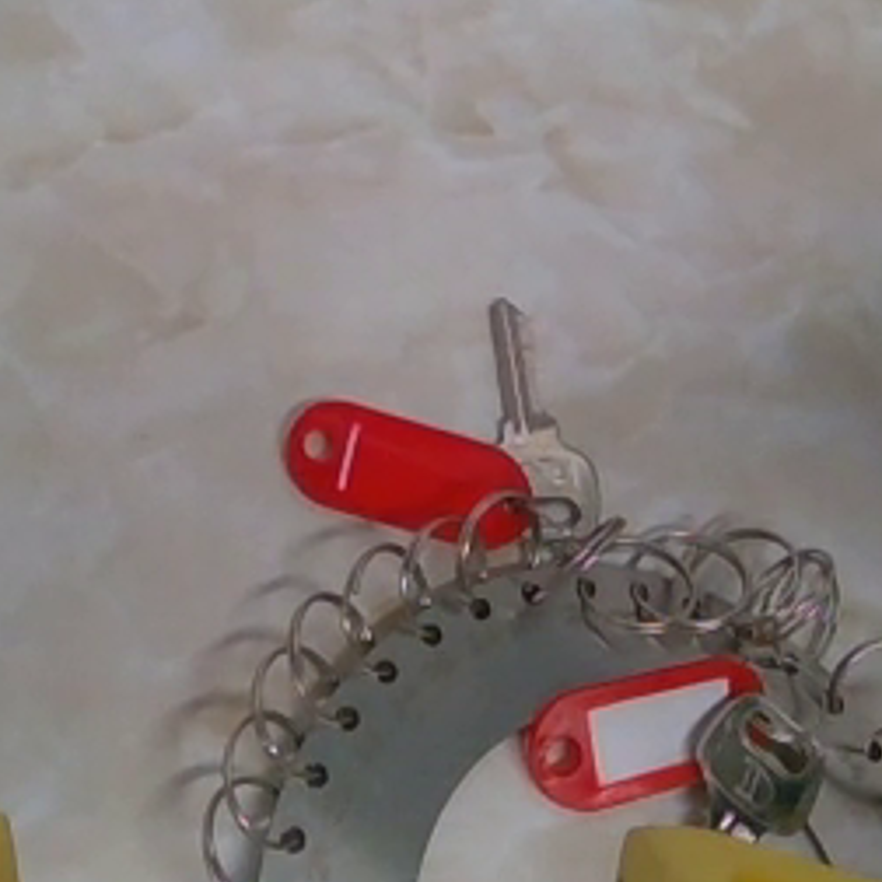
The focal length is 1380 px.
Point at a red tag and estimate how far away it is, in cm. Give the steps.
Pixel: (607, 743)
Endpoints: (631, 678), (663, 792)
Apparent span = sqrt((663 - 631)^2 + (792 - 678)^2) = 118 px
Actual span: about 2.1 cm
Distance from the camera = focal length * actual span / apparent span = 1380 * 2.1 / 118 = 24.6 cm
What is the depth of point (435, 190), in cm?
29.9
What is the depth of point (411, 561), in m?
0.260
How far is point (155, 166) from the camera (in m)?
0.283
